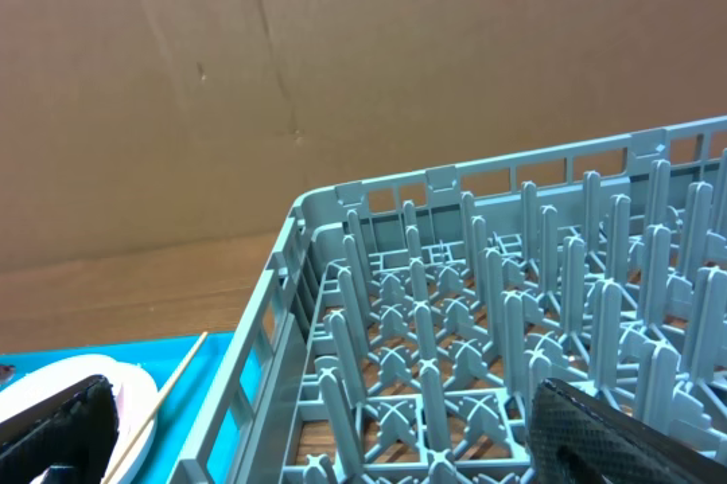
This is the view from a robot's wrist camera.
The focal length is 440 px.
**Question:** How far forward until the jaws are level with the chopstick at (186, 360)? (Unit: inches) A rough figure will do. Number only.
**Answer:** 9

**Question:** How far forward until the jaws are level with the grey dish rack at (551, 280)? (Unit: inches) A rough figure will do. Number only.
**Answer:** 10

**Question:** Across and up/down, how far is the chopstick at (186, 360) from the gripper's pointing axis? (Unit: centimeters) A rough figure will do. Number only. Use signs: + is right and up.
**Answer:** (-12, -18)

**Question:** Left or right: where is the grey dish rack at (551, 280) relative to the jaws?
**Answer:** right

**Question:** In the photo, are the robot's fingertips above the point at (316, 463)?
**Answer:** yes

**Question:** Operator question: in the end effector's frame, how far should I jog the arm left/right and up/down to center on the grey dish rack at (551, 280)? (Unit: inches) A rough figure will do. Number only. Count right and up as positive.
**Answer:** (7, -4)

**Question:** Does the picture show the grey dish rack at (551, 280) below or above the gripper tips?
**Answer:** above

